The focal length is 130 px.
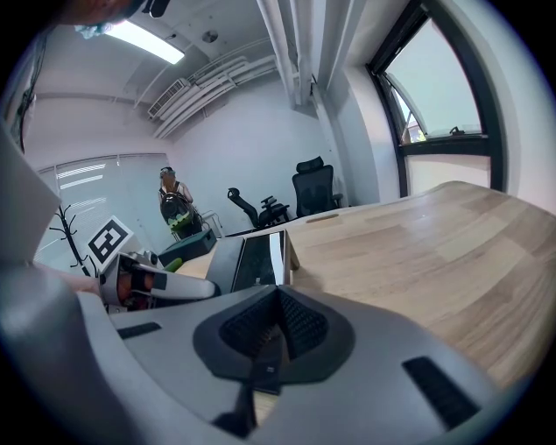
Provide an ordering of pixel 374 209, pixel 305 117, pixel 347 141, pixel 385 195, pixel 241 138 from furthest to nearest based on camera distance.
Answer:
pixel 241 138
pixel 305 117
pixel 347 141
pixel 385 195
pixel 374 209

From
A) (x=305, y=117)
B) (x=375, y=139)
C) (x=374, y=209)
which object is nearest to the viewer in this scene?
(x=374, y=209)

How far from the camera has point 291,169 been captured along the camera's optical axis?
2.05 meters

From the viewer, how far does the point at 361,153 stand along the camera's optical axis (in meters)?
1.15

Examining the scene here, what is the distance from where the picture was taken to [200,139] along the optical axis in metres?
2.09

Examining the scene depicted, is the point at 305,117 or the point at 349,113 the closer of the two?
the point at 349,113

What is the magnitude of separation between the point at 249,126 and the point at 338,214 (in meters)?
2.27

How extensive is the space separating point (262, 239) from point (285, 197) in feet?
6.86

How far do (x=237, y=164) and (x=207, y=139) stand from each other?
2.677 feet

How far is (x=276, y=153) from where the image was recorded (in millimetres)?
1998

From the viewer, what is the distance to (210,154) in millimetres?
2161

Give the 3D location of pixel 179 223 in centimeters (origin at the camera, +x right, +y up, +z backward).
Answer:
(-107.5, -1.7, -125.6)

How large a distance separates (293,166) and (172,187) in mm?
1727

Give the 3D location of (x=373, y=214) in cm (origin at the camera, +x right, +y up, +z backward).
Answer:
(28.1, 2.4, -34.0)

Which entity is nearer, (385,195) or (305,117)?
(385,195)

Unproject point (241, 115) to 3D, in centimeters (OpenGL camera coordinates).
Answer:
(-62.8, 183.6, -184.5)

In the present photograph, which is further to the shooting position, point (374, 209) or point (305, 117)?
point (305, 117)

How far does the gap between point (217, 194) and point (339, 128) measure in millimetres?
2324

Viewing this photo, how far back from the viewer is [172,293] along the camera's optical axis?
0.10 meters

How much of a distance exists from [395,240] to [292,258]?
8.24 inches

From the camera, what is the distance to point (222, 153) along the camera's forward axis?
2124 mm

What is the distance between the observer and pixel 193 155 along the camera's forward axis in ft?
7.26

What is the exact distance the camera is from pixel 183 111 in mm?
1606
